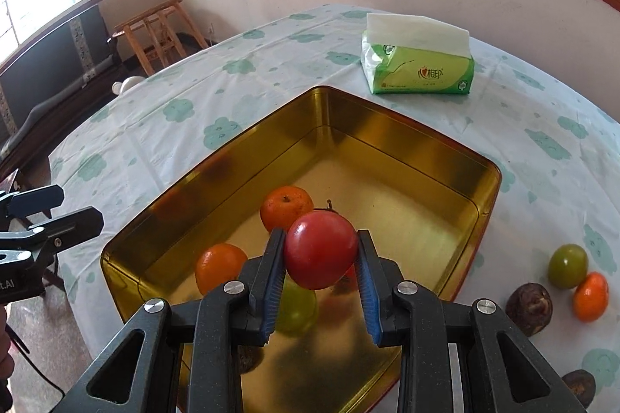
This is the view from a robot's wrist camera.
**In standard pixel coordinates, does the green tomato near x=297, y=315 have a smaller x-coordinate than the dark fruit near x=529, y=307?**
Yes.

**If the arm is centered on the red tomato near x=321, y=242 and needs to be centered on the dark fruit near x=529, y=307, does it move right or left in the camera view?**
Right.

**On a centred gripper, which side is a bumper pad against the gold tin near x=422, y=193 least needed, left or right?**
Left.

